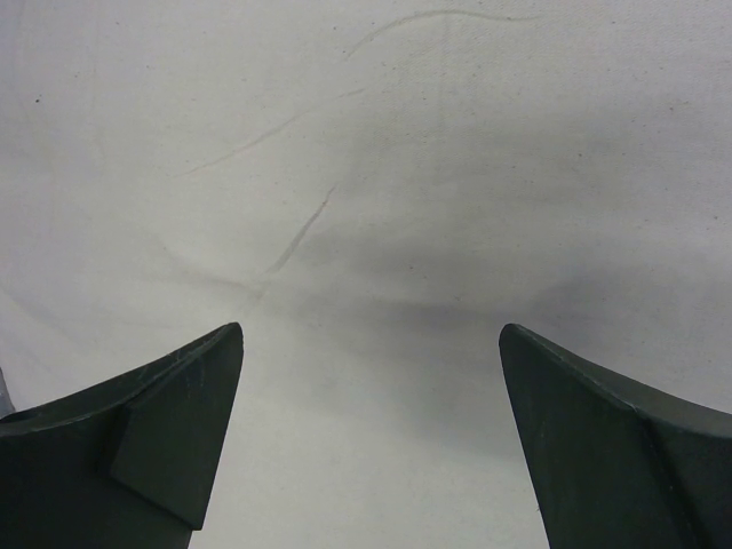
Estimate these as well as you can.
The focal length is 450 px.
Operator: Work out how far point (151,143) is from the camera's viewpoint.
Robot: 20.1 cm.
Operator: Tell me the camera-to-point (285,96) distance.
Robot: 17.1 cm.
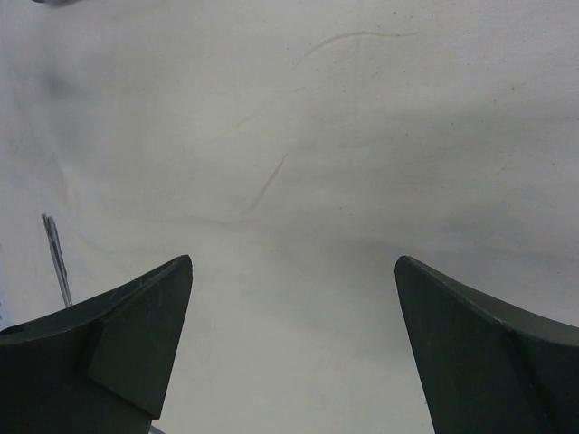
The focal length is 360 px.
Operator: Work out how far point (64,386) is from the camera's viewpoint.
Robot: 6.8 cm.
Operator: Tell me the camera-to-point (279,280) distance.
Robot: 23.0 cm.
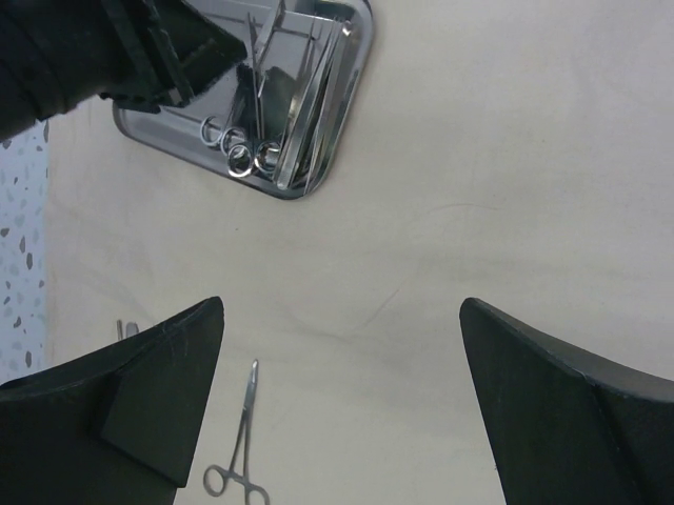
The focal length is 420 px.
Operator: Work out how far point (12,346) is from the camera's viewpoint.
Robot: 50.4 cm.
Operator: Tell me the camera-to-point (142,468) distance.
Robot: 9.1 cm.
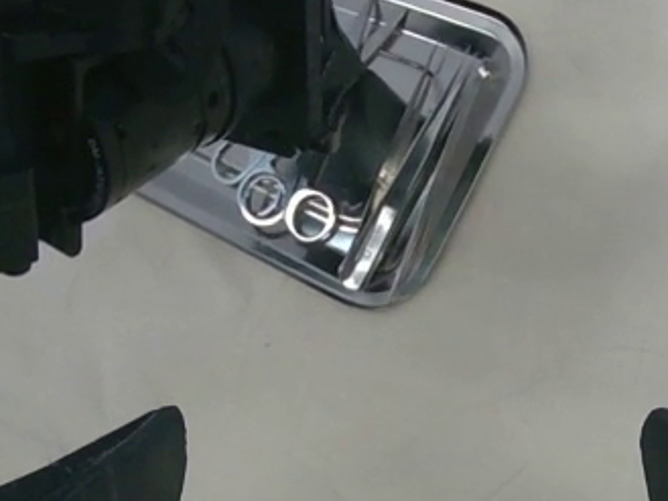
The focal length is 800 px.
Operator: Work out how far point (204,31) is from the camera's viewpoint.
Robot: 25.6 cm.
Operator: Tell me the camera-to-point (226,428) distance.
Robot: 42.3 cm.
